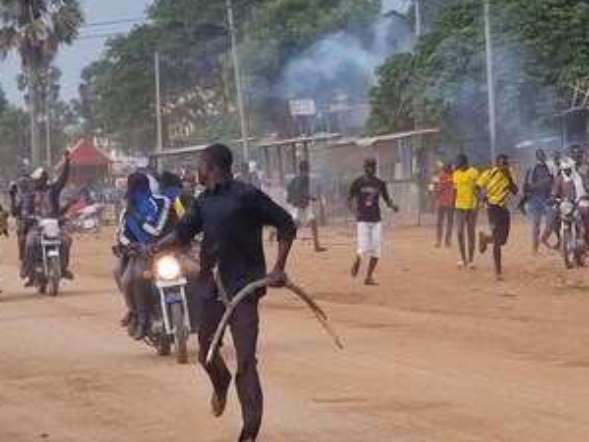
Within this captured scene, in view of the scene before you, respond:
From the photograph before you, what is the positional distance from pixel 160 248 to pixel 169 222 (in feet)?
15.9

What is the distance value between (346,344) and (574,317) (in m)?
3.55

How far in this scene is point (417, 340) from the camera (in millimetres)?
17011

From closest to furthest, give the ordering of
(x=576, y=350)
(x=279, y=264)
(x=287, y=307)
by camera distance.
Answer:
(x=279, y=264) < (x=576, y=350) < (x=287, y=307)

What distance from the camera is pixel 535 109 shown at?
49740 millimetres

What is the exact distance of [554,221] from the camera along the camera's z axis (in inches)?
1073

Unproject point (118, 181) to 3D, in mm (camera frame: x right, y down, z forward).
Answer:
(-6670, -1495, 67121)

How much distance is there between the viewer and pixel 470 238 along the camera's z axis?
92.0ft

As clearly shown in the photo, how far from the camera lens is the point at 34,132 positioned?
234 ft

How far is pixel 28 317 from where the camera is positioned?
21762 mm

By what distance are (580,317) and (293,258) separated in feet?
47.2

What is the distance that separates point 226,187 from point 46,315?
11.3 meters

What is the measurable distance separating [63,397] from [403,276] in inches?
538

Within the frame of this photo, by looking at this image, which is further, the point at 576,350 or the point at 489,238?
the point at 489,238

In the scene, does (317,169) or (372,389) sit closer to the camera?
(372,389)

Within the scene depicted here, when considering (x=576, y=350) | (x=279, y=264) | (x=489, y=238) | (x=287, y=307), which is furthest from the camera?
(x=489, y=238)

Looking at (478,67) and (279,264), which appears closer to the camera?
(279,264)

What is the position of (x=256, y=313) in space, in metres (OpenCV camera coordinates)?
(-0.24, 0.58, 11.05)

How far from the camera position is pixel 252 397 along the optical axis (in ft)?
35.0

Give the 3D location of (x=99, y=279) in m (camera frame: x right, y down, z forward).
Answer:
(-3.29, 0.99, 29.78)

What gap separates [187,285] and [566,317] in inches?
204

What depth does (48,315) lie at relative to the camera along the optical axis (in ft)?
71.9

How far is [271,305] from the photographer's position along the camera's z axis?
22.4 m
